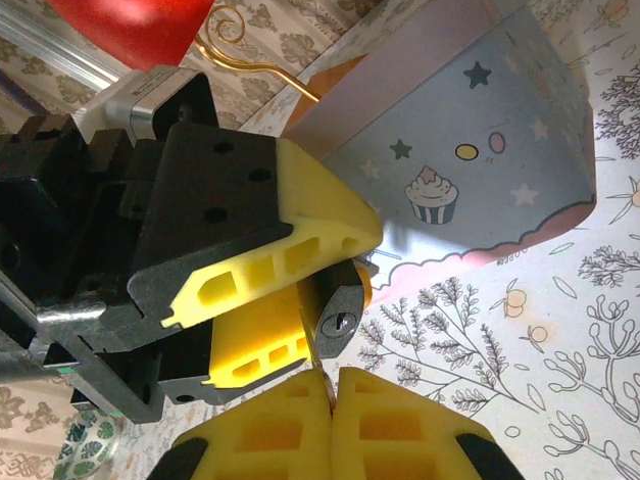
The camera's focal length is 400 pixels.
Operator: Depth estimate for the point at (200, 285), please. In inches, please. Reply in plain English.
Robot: That's 3.7 in.
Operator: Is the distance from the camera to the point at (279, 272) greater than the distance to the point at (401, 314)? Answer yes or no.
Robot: No
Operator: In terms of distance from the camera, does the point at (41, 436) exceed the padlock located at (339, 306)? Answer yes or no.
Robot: Yes
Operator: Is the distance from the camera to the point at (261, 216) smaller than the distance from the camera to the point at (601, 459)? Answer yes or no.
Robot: Yes
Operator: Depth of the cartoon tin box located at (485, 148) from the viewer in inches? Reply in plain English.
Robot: About 4.4 in.
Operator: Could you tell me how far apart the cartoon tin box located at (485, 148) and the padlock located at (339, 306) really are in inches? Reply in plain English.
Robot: Around 2.4 in.
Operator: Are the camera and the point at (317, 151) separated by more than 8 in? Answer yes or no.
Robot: No
